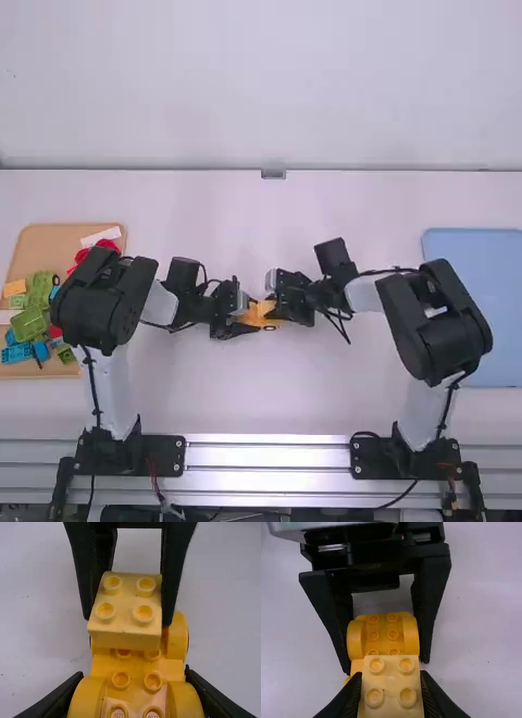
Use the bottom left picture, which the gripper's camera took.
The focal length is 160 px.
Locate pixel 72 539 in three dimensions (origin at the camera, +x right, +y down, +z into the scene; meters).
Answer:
(-0.026, -0.035, 0.067)

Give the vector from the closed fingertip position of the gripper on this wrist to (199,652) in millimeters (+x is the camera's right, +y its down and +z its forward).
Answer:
(48, -11, 22)

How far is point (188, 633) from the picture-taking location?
0.13m

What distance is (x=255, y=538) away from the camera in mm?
236

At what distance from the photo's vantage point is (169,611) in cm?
7.4

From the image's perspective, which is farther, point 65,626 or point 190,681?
point 65,626

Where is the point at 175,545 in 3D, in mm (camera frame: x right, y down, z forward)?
(17, -31, 64)

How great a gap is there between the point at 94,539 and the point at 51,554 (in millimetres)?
155

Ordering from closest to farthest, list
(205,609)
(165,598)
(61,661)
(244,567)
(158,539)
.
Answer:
1. (165,598)
2. (61,661)
3. (205,609)
4. (244,567)
5. (158,539)

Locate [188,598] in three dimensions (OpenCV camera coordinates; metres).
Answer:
(0.052, -0.022, 0.151)

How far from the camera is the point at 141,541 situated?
0.22m

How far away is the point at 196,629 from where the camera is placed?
13.0cm

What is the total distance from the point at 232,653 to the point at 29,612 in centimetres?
16.8

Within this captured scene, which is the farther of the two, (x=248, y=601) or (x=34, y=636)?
(x=248, y=601)

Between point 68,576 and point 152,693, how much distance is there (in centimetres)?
14.5

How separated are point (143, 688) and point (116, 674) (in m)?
0.02

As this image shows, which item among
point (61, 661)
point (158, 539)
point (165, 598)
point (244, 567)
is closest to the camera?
point (165, 598)

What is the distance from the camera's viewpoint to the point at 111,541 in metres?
0.10

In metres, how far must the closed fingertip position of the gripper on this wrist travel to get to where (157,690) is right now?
0.02

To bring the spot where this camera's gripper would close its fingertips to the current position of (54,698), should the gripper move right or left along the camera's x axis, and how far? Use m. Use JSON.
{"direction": "left", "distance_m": 0.032}

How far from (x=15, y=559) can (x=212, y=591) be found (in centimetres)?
22.5

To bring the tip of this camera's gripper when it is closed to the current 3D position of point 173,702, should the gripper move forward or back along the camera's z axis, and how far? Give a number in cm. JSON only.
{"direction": "back", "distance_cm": 2.6}

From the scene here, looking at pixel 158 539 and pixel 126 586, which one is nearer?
pixel 126 586

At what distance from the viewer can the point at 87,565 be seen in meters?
0.07

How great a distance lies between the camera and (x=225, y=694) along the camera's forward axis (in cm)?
9.9

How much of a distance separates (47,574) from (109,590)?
128 mm

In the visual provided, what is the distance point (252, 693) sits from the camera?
0.328 ft
